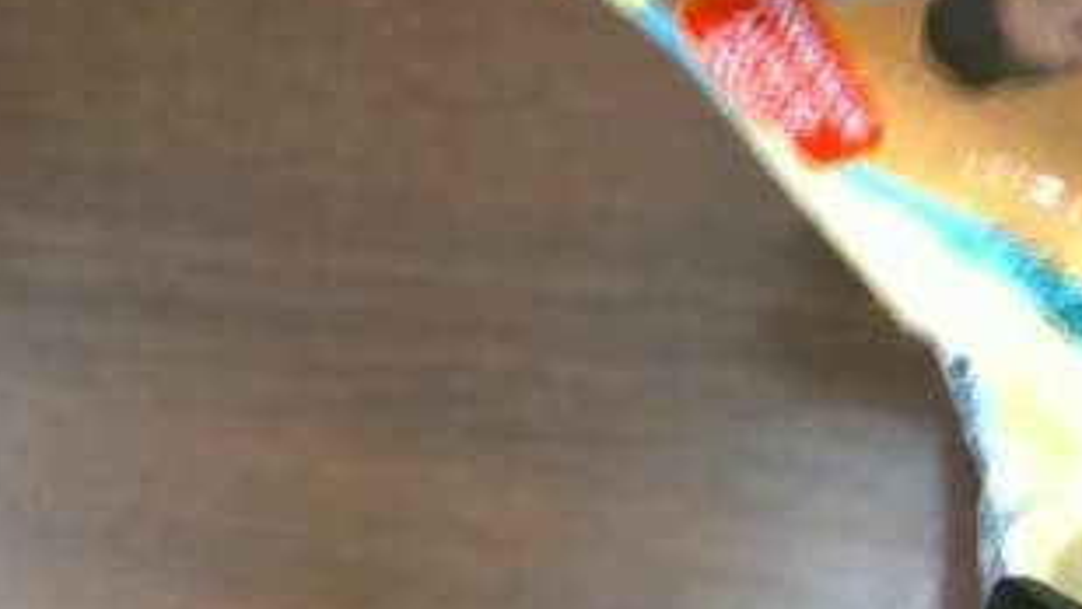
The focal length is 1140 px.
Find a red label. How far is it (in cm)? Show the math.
Pixel: (751, 22)
Edges: (730, 101), (835, 44)
Span in the image = sqrt((835 - 730)^2 + (101 - 44)^2) = 119 px
True span: about 1.5 cm
Depth = focal length * true span / span in the image = 1140 * 1.5 / 119 = 14.4 cm
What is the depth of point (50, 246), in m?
0.211
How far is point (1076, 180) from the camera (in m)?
0.129
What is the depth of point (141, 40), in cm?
19.1
